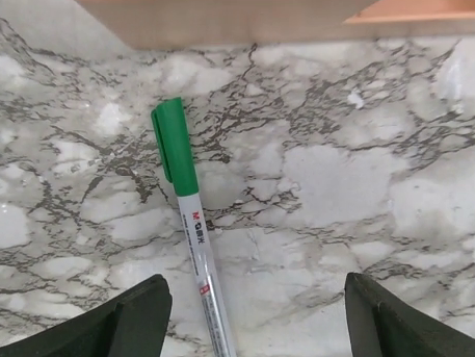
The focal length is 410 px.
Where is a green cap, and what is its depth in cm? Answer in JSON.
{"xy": [169, 122], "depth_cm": 17.2}
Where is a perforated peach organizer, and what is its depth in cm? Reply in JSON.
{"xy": [151, 11], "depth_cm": 10.7}
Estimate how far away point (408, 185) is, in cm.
21.2
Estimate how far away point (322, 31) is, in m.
0.163
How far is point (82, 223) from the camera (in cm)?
18.7
